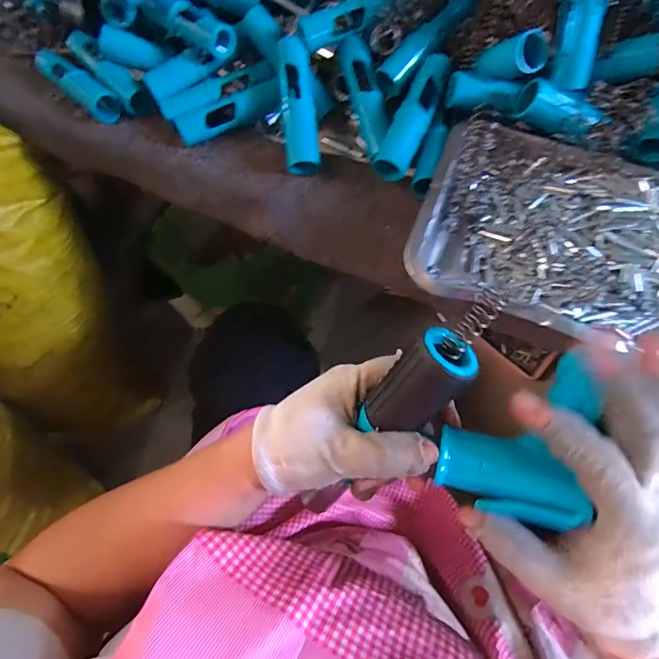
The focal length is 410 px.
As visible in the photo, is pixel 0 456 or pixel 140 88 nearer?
pixel 140 88

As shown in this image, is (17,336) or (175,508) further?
(17,336)

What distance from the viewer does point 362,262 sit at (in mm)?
412

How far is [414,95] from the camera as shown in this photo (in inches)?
14.40

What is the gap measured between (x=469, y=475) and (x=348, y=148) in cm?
35.3

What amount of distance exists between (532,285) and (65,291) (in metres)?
0.638

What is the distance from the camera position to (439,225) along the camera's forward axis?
14.02 inches

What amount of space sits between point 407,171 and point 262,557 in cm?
32.8

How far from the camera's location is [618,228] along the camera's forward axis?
0.333 meters

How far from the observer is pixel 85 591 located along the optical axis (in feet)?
0.819

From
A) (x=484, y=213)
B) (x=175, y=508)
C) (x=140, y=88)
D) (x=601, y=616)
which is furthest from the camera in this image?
(x=140, y=88)

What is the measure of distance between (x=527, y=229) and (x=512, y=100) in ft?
0.364

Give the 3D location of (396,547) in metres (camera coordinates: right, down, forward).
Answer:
(0.069, 0.226, 0.427)

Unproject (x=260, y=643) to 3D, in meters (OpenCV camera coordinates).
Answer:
(-0.035, 0.159, 0.209)

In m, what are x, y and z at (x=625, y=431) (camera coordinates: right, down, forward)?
(0.140, 0.048, 0.194)

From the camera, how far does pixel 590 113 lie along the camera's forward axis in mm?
342

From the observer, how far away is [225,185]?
415 mm

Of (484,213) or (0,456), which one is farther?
(0,456)

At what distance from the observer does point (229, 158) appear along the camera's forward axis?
0.420 metres

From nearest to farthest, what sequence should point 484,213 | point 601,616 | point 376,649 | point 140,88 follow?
point 601,616, point 376,649, point 484,213, point 140,88

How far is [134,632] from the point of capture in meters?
0.198

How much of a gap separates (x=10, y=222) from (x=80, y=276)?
0.409 ft

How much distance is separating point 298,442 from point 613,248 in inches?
11.54
